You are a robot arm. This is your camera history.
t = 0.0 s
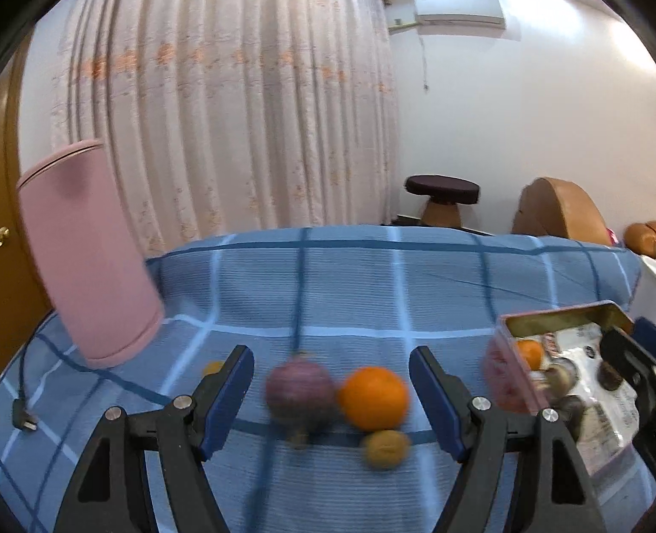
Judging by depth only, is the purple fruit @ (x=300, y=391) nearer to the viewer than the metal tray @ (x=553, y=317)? yes
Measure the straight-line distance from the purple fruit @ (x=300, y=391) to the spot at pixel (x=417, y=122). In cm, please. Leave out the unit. 258.6
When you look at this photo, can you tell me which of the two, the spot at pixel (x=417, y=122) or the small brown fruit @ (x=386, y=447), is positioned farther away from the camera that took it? spot at pixel (x=417, y=122)
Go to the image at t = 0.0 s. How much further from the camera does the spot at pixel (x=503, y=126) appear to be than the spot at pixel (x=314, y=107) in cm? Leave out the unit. 40.9
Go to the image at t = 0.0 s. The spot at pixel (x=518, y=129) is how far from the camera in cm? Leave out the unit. 159.0
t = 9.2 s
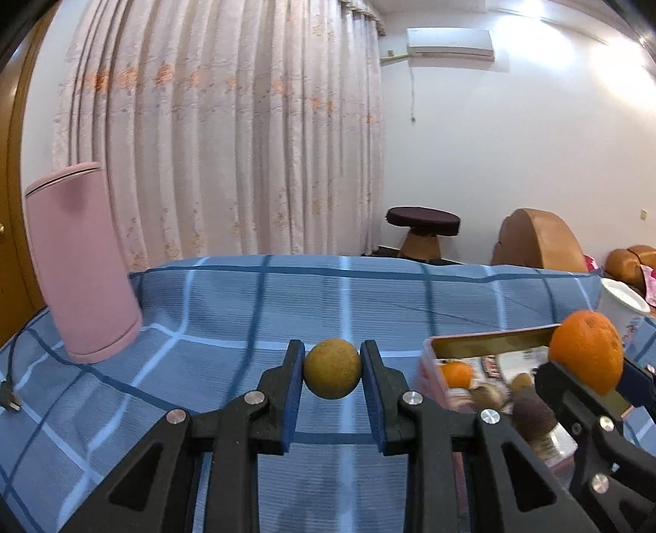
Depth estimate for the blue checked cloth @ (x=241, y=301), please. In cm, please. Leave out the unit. 30.7
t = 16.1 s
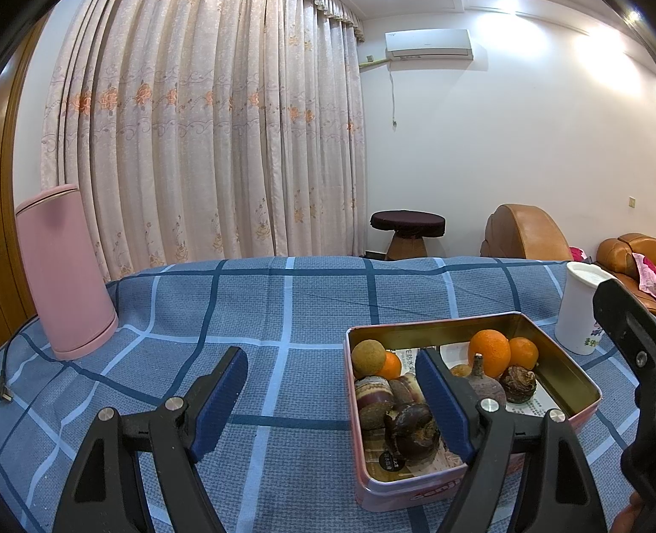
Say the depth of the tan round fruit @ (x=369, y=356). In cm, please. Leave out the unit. 19.0
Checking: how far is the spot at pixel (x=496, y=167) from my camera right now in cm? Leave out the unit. 188.1
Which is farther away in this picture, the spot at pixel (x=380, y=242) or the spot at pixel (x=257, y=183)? spot at pixel (x=380, y=242)
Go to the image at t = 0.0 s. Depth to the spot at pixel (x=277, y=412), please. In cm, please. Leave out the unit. 14.0
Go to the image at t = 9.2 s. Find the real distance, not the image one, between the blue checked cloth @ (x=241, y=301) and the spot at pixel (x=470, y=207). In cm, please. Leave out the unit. 242.9
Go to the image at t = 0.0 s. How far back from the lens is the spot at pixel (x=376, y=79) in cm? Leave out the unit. 173.3
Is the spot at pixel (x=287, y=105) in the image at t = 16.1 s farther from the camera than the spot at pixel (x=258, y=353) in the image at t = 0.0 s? yes
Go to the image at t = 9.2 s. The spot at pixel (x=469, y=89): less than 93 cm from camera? no
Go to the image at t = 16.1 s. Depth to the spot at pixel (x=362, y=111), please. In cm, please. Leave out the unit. 218.8
